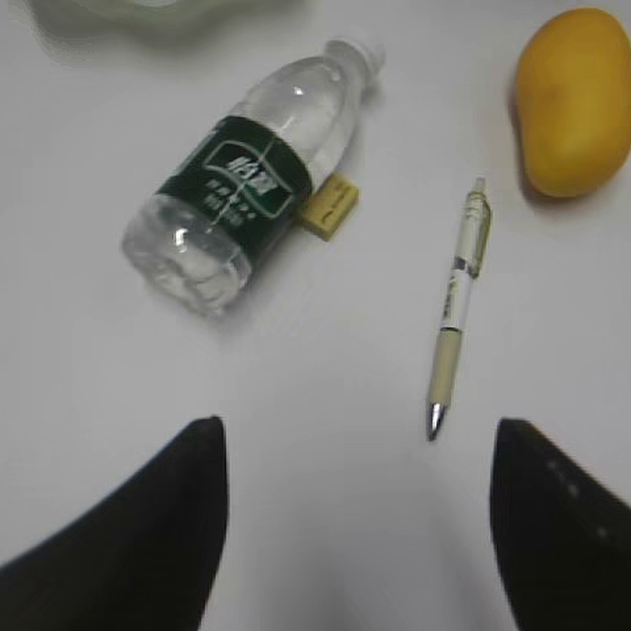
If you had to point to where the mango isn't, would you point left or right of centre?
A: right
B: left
B
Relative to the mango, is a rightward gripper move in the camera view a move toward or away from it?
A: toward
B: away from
A
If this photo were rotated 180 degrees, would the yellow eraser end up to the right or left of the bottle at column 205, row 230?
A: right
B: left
B
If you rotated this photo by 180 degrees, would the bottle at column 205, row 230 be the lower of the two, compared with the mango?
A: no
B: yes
A
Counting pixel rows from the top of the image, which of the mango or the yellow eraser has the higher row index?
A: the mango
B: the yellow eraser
B
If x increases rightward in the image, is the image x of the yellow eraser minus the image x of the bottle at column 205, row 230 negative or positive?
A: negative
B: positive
B
